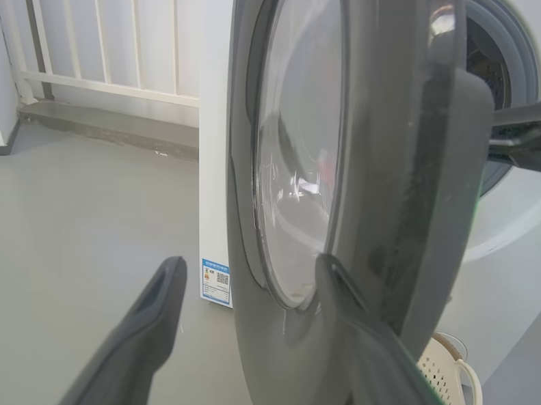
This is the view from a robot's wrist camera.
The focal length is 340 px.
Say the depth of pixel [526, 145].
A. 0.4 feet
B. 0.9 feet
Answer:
A.
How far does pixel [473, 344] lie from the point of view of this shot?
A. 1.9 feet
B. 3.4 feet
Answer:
A.
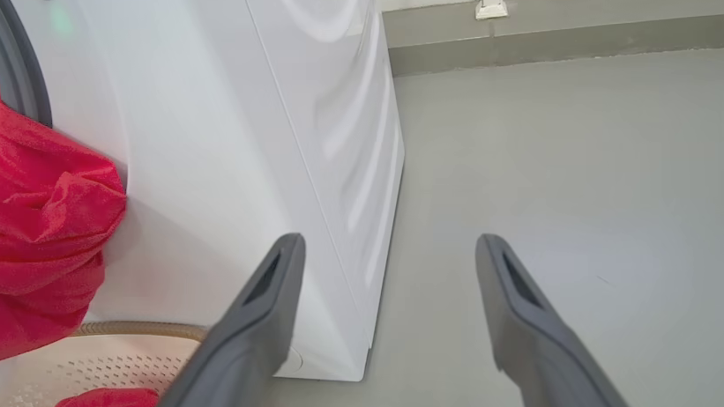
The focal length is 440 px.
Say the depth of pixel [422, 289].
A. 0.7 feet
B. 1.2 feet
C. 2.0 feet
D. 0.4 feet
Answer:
C.
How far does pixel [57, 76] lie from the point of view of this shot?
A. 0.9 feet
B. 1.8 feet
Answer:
A.
